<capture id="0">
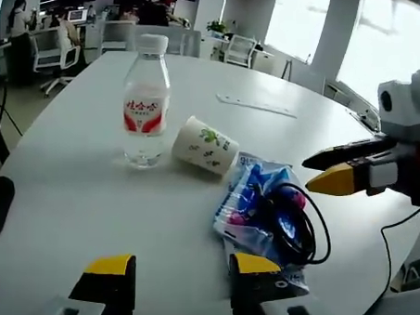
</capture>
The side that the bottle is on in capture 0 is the left.
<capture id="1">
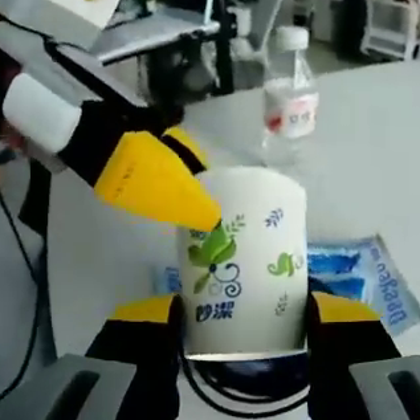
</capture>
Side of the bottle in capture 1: right.
